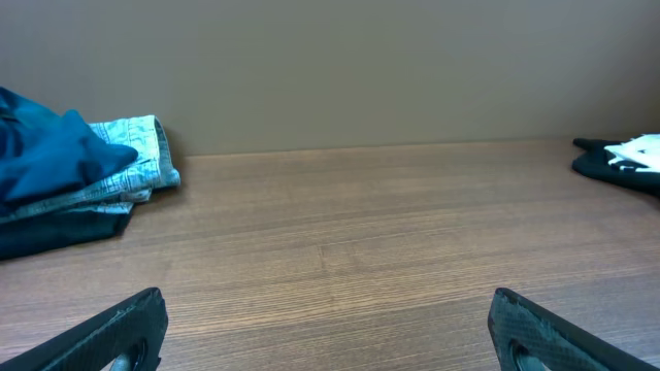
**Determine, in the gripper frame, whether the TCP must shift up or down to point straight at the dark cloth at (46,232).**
down

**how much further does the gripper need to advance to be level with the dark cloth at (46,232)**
229 millimetres

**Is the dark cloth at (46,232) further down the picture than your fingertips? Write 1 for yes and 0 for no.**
0

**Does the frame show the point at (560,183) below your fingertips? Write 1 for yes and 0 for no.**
0

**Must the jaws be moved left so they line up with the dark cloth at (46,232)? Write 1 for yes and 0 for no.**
1

